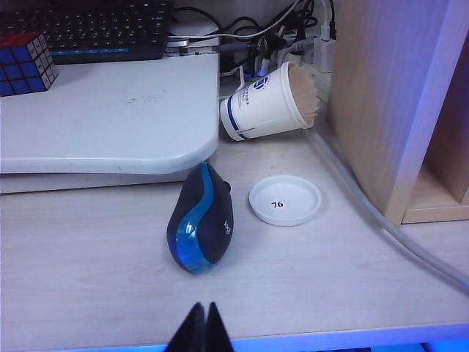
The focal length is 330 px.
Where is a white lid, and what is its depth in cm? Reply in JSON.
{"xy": [285, 200], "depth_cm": 32.4}
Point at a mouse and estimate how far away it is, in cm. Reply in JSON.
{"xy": [199, 221], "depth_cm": 24.4}
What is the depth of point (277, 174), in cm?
36.1
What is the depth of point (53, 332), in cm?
23.5
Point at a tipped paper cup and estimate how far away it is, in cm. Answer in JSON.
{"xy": [267, 110], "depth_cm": 35.9}
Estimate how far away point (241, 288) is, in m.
0.254
